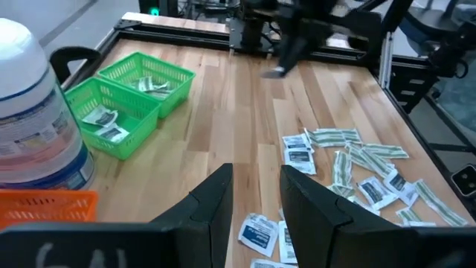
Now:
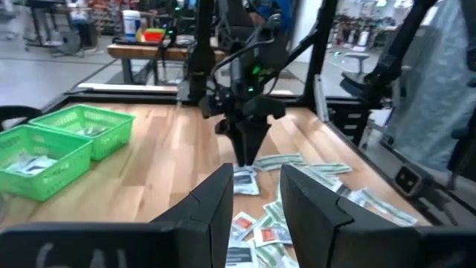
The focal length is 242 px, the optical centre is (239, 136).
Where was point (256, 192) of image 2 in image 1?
[314, 171]
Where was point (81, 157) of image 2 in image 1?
[151, 120]
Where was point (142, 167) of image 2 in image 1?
[204, 131]
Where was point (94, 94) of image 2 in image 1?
[143, 30]
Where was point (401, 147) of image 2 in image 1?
[446, 103]
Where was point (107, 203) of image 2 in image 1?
[178, 168]
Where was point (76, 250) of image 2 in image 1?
on the gripper
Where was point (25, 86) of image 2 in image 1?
out of view
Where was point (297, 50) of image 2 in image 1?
[375, 1]
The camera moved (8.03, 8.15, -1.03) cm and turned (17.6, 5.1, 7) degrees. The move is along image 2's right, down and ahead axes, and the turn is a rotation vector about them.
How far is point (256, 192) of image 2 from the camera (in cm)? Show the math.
In image 1: (314, 171)
Lens distortion: small
With the camera's turn undone = (314, 171) rotated by (-17.6, -5.1, -7) degrees = (305, 242)
Shift in y = 242 - 192 = 50 px
Pixels from centre = 242 - 136 = 106 px
Depth = (focal length · move down - pixels from centre · move ahead) / shift = (242 · 8.15 - 106 · (-1.03)) / 50 = (1972.3 - (-109.18)) / 50 = 2081.48 / 50 = 41.6 cm
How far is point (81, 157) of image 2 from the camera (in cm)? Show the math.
In image 1: (151, 120)
Lens distortion: small
With the camera's turn undone = (151, 120) rotated by (-17.6, -5.1, -7) degrees = (125, 210)
Shift in y = 210 - 157 = 53 px
Pixels from centre = 210 - 136 = 74 px
Depth = (focal length · move down - pixels from centre · move ahead) / shift = (242 · 8.15 - 74 · (-1.03)) / 53 = (1972.3 - (-76.22)) / 53 = 2048.52 / 53 = 38.7 cm
